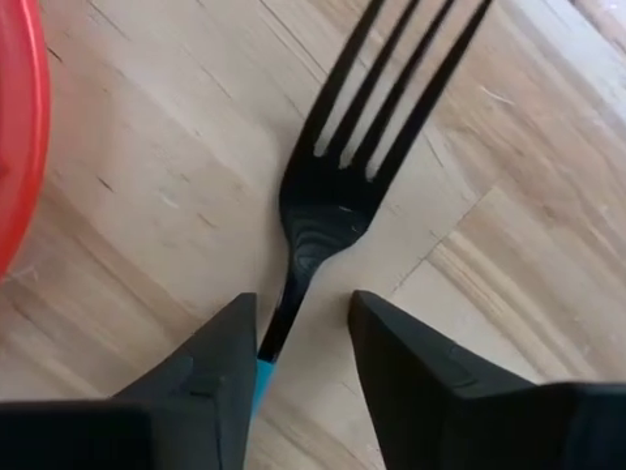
**To line the hand up with the black fork @ 341,196, how far left or right, and how far up or down? Roughly is fine. Answer in a sentence.**
The offset is 1 centimetre right and 3 centimetres up.

